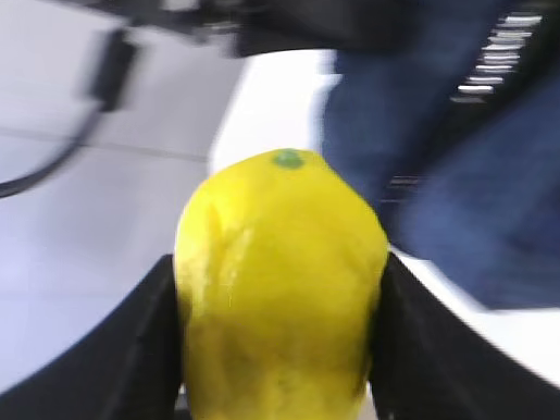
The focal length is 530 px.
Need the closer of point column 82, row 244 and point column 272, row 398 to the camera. point column 272, row 398
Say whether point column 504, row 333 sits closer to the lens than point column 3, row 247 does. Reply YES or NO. YES.
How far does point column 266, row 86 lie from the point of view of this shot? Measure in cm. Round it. 60
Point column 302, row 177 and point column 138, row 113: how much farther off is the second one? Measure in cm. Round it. 82
